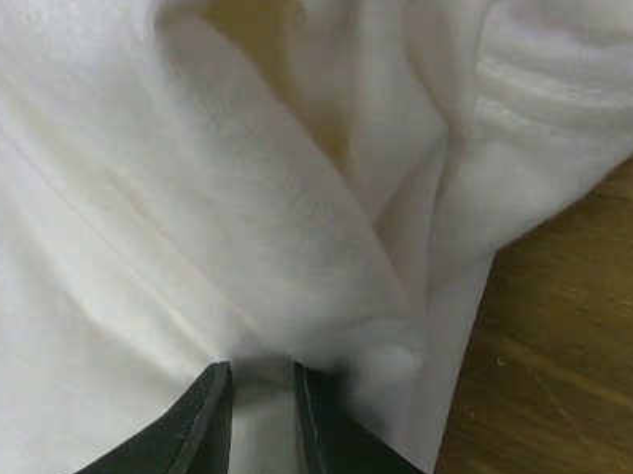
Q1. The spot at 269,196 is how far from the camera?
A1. 124 millimetres

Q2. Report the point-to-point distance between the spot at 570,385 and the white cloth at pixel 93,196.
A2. 126 millimetres

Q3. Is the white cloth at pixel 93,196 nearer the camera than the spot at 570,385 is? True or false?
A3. false

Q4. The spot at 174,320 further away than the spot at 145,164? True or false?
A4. true

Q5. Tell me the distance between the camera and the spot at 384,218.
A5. 133 millimetres

